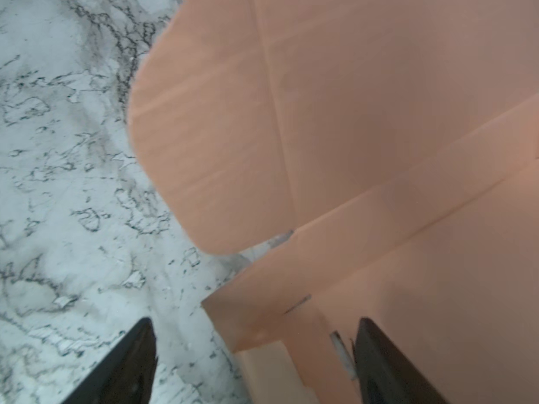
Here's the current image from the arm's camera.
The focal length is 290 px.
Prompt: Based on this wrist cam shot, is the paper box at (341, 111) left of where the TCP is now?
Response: No.

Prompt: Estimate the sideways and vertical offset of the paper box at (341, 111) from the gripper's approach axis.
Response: Right 0.024 m, then up 0.064 m.

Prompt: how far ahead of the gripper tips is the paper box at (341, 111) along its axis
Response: 0.025 m.

